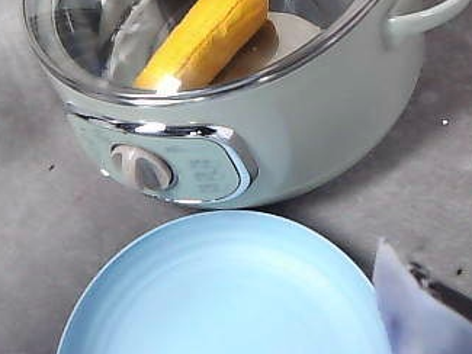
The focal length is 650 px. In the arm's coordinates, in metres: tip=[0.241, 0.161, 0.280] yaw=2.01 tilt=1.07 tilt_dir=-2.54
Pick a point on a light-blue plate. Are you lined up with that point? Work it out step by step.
Light-blue plate: at (224, 351)
Going straight down, the gripper lands: below the image
Gap right in the image ≈ -0.031 m
Gap up in the image ≈ 0.085 m
Image right, in the arm's axes = (cos(yaw), sin(yaw)) = (cos(2.01), sin(2.01)) = (-0.425, 0.905)
Image up, in the arm's axes = (-sin(yaw), cos(yaw)) = (-0.905, -0.425)
Move = gap right · image right + gap up · image up = -0.031 · (-0.425, 0.905) + 0.085 · (-0.905, -0.425) = (-0.064, -0.064) m
New position = tip + move = (0.241, 0.161) + (-0.064, -0.064) = (0.177, 0.097) m
Length of the move = √((-0.064)² + (-0.064)²) = 0.091 m
Lined up (within 0.02 m)? 0.091 ≥ 0.02, so no
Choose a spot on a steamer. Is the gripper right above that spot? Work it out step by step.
Steamer: at (331, 119)
Going straight down, the gripper lands: below the image
Gap right in the image ≈ 0.052 m
Gap up in the image ≈ 0.177 m
Image right, in the arm's axes = (cos(yaw), sin(yaw)) = (cos(2.01), sin(2.01)) = (-0.425, 0.905)
Image up, in the arm's axes = (-sin(yaw), cos(yaw)) = (-0.905, -0.425)
Move = gap right · image right + gap up · image up = 0.052 · (-0.425, 0.905) + 0.177 · (-0.905, -0.425) = (-0.182, -0.028) m
New position = tip + move = (0.241, 0.161) + (-0.182, -0.028) = (0.059, 0.133) m
Length of the move = √((-0.182)² + (-0.028)²) = 0.184 m
Lined up (within 0.02 m)? 0.184 ≥ 0.02, so no
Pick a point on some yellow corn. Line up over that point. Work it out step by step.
Yellow corn: at (206, 32)
Going straight down, the gripper lands: below the image
Gap right in the image ≈ -0.014 m
Gap up in the image ≈ 0.263 m
Image right, in the arm's axes = (cos(yaw), sin(yaw)) = (cos(2.01), sin(2.01)) = (-0.425, 0.905)
Image up, in the arm's axes = (-sin(yaw), cos(yaw)) = (-0.905, -0.425)
Move = gap right · image right + gap up · image up = -0.014 · (-0.425, 0.905) + 0.263 · (-0.905, -0.425) = (-0.232, -0.124) m
New position = tip + move = (0.241, 0.161) + (-0.232, -0.124) = (0.009, 0.037) m
Length of the move = √((-0.232)² + (-0.124)²) = 0.263 m
Lined up before moving (within 0.02 m)? 0.263 ≥ 0.02, so no
